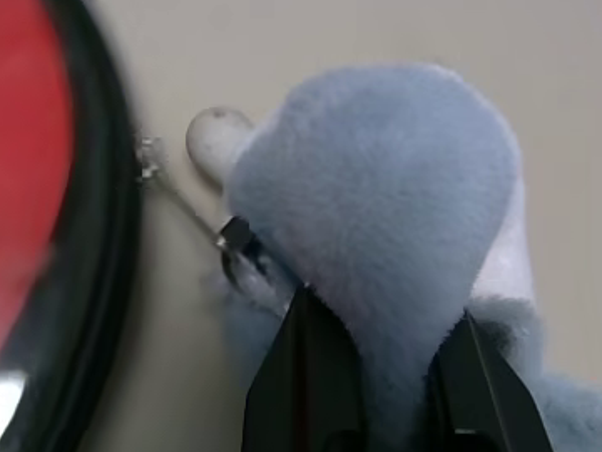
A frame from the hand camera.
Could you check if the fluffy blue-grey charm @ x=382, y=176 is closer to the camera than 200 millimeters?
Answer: Yep.
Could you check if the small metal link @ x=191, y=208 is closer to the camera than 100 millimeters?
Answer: Nope.
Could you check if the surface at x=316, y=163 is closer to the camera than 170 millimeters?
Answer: Yep.
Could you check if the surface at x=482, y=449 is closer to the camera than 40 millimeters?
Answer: Nope.
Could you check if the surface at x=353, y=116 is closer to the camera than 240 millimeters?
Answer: Yep.
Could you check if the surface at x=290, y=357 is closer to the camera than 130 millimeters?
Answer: Yep.
